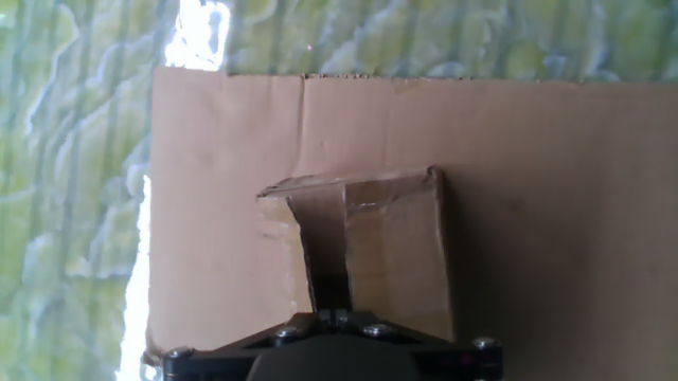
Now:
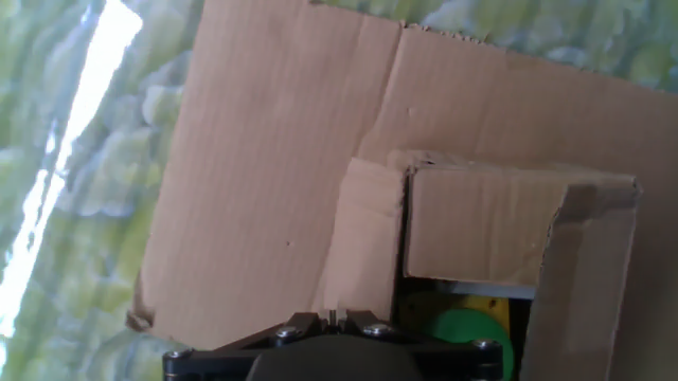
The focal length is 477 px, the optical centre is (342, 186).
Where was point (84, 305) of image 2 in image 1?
[110, 349]
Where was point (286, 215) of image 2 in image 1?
[244, 249]
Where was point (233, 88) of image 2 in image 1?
[186, 155]
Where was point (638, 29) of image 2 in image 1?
[503, 31]
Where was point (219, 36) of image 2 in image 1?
[169, 118]
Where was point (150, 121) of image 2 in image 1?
[134, 193]
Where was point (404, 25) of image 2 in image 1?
[305, 77]
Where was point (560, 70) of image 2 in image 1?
[441, 83]
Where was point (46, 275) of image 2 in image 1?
[80, 329]
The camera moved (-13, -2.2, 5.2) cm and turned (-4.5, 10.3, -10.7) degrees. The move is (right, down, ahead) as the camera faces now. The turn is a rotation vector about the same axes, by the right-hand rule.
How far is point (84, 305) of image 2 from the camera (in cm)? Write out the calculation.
In image 1: (110, 349)
Lens distortion: small
With the camera's turn undone = (110, 349) rotated by (4.5, -10.3, 10.7) degrees = (-27, 267)
Disparity in x = -27 − 84 = -111 px
Pixels from centre = -27 − 342 = -369 px
Depth = (focal length × move right − pixels from centre × move ahead) / disparity = (477 × (-13) − (-369) × 5.2) / (-111) = (-6201 − (-1918.8)) / (-111) = -4282.2 / (-111) = 38.6 cm
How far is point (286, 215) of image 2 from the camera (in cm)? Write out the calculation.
In image 1: (244, 249)
Lens distortion: small
With the camera's turn undone = (244, 249) rotated by (4.5, -10.3, 10.7) degrees = (144, 185)
Disparity in x = 144 − 286 = -142 px
Pixels from centre = 144 − 342 = -198 px
Depth = (focal length × move right − pixels from centre × move ahead) / disparity = (477 × (-13) − (-198) × 5.2) / (-142) = (-6201 − (-1029.6)) / (-142) = -5171.4 / (-142) = 36.4 cm
